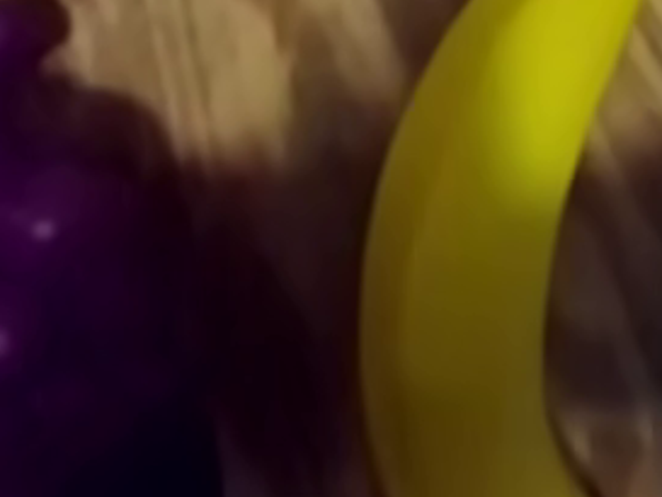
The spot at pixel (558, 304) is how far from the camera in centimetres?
About 18.1 centimeters.

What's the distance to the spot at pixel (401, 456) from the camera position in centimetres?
About 15.9 centimeters.

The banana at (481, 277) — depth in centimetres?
About 14.7 centimeters.

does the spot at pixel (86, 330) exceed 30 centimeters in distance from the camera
No.

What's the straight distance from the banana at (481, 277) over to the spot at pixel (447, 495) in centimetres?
About 4.0 centimeters.

